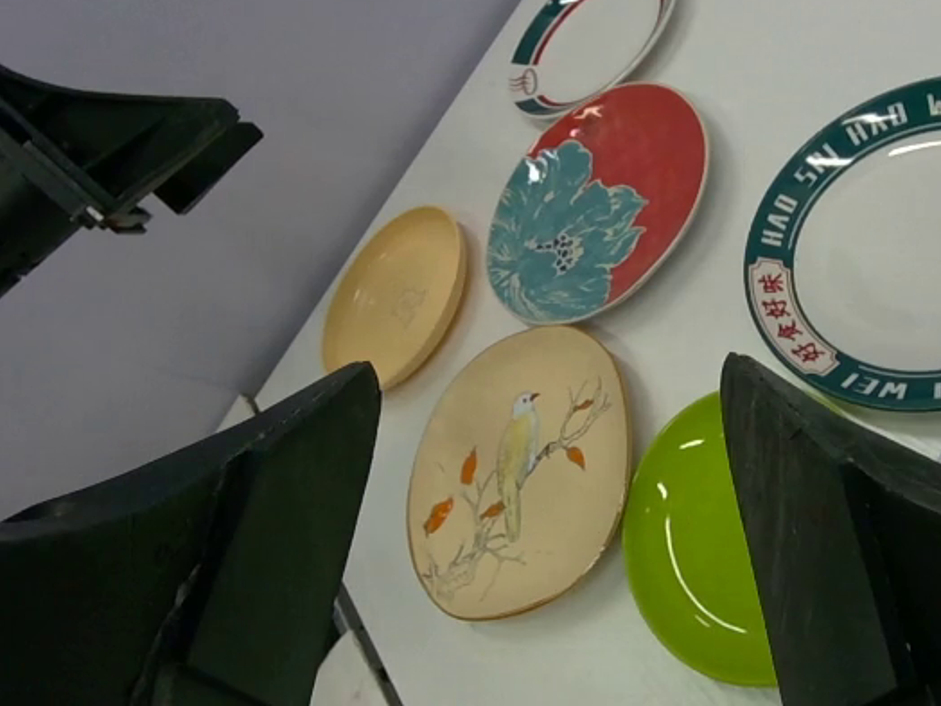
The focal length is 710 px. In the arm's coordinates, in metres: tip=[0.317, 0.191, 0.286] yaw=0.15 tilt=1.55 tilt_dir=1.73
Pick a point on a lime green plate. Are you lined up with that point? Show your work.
Lime green plate: at (706, 545)
Going straight down, the gripper lands at: (913, 611)
Offset right in the picture: about -0.097 m
Offset up in the picture: about 0.049 m
Picture right, in the arm's axes = (cos(yaw), sin(yaw)) = (cos(0.15), sin(0.15)) = (0.989, 0.149)
Picture up, in the arm's axes = (-sin(yaw), cos(yaw)) = (-0.149, 0.989)
Move = offset right * picture right + offset up * picture up = -0.097 * (0.989, 0.149) + 0.049 * (-0.149, 0.989) = (-0.103, 0.034) m
Goal = tip + move = (0.317, 0.191) + (-0.103, 0.034) = (0.214, 0.225) m
Distance to move = sqrt((-0.103)^2 + 0.034^2) = 0.108 m
Lined up (within 0.02 m)? 0.108 >= 0.02, so no
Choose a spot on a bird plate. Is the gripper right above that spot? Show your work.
Bird plate: at (518, 469)
Going straight down, the gripper lands at: (913, 611)
Offset right in the picture: about -0.233 m
Offset up in the picture: about 0.127 m
Picture right, in the arm's axes = (cos(yaw), sin(yaw)) = (cos(0.15), sin(0.15)) = (0.989, 0.149)
Picture up, in the arm's axes = (-sin(yaw), cos(yaw)) = (-0.149, 0.989)
Move = offset right * picture right + offset up * picture up = -0.233 * (0.989, 0.149) + 0.127 * (-0.149, 0.989) = (-0.249, 0.091) m
Goal = tip + move = (0.317, 0.191) + (-0.249, 0.091) = (0.068, 0.282) m
Distance to move = sqrt((-0.249)^2 + 0.091^2) = 0.265 m
Lined up (within 0.02 m)? 0.265 >= 0.02, so no
